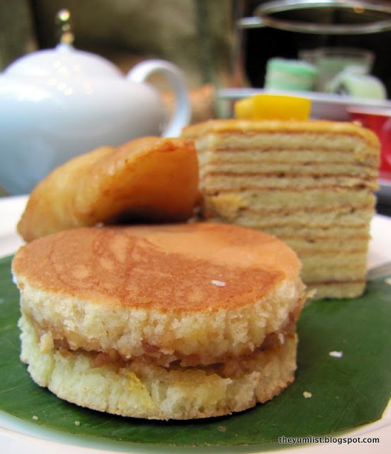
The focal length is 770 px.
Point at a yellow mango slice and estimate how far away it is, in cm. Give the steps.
Location: (273, 108)
Endpoints: (234, 108), (310, 107)
Span in the image = sqrt((310 - 234)^2 + (108 - 107)^2) = 76 px
Actual span ≈ 2.0 cm
Distance = focal length * actual span / span in the image = 770 * 2.0 / 76 = 20.3 cm
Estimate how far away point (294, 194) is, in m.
0.20
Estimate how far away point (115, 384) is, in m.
0.14
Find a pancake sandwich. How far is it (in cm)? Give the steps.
Location: (161, 316)
Endpoints: (23, 312), (295, 323)
Span in the image = sqrt((295 - 23)^2 + (323 - 312)^2) = 272 px
Actual span ≈ 5.1 cm
Distance = focal length * actual span / span in the image = 770 * 5.1 / 272 = 14.4 cm
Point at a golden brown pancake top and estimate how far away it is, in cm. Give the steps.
Location: (159, 265)
Endpoints: (12, 265), (299, 267)
Span in the image = sqrt((299 - 12)^2 + (267 - 265)^2) = 287 px
Actual span ≈ 5.8 cm
Distance = focal length * actual span / span in the image = 770 * 5.8 / 287 = 15.6 cm
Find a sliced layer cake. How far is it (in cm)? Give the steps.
Location: (296, 191)
Endpoints: (202, 123), (367, 242)
Span in the image = sqrt((367 - 202)^2 + (242 - 123)^2) = 203 px
Actual span ≈ 5.3 cm
Distance = focal length * actual span / span in the image = 770 * 5.3 / 203 = 20.1 cm
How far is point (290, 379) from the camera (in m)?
0.15
